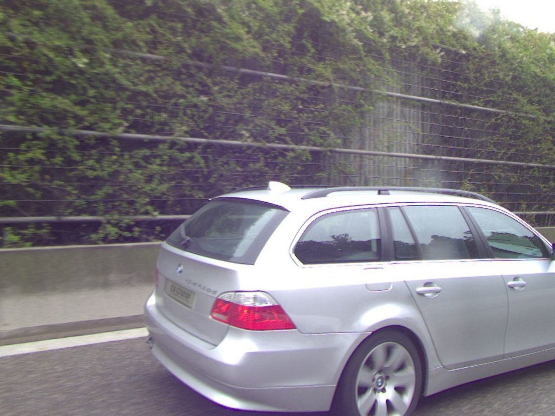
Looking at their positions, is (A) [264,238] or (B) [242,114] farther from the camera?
(B) [242,114]

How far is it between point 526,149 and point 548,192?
1242mm

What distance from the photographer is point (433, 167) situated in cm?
917

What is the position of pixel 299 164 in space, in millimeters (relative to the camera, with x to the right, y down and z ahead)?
(345, -659, 7662)

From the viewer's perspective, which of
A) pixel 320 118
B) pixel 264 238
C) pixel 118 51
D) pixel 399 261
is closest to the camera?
pixel 264 238

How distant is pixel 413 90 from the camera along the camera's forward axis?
918 centimetres

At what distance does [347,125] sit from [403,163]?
153 cm

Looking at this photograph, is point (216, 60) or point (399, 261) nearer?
point (399, 261)

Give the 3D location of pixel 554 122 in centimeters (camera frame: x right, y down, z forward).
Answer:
(621, -185, 1118)

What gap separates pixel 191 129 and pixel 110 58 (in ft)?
4.38

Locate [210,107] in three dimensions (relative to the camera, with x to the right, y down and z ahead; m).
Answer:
(-0.92, -1.33, 6.68)

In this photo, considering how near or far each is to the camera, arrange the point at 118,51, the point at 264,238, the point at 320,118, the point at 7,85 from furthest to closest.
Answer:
the point at 320,118 > the point at 118,51 > the point at 7,85 > the point at 264,238

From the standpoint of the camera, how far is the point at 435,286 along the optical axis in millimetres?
3330

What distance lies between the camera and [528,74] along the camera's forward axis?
10559mm

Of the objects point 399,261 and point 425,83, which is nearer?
point 399,261

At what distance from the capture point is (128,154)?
604 cm

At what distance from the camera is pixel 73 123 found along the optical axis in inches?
222

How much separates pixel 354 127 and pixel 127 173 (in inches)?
161

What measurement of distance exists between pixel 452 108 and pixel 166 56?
235 inches

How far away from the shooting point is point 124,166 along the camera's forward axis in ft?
19.8

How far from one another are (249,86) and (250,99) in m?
0.30

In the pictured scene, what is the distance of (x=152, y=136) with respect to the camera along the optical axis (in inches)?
244

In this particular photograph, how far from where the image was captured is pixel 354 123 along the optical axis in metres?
8.41
